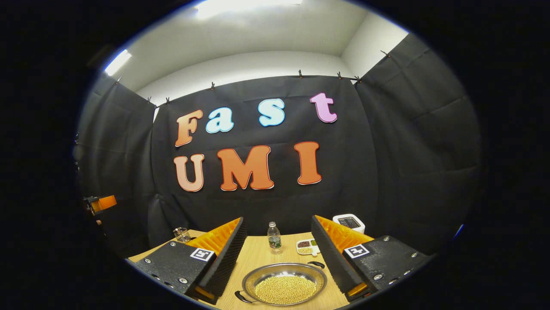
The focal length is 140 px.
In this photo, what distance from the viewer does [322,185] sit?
2.858ft

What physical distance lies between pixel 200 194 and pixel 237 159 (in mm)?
437

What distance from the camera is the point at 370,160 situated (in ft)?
2.858

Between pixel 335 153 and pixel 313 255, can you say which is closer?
pixel 313 255

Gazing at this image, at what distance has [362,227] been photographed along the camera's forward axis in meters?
0.413

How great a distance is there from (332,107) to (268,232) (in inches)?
41.73

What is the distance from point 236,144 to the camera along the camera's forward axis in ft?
3.102

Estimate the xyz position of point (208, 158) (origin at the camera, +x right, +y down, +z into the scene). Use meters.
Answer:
(-0.498, 0.004, 0.934)

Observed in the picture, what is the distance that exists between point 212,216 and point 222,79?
4.516 feet

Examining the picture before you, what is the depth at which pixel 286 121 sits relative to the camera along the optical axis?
3.153ft

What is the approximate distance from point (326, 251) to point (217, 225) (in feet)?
3.419

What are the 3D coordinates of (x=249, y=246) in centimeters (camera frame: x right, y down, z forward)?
(-14.9, 55.6, 60.7)

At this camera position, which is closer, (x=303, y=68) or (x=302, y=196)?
(x=302, y=196)

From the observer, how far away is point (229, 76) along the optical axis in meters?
1.064

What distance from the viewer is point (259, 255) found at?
20.46 inches

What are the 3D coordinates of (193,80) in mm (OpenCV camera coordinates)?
(-891, -950, 1048)

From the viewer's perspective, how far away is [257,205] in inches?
33.94

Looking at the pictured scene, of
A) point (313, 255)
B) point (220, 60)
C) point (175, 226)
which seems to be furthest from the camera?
point (220, 60)

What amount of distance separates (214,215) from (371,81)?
5.757 feet

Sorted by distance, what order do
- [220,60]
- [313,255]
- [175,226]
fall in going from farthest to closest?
[220,60]
[175,226]
[313,255]

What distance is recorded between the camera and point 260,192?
2.874 feet

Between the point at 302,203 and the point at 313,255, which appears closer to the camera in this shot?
the point at 313,255

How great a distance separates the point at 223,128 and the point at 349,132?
3.130 feet
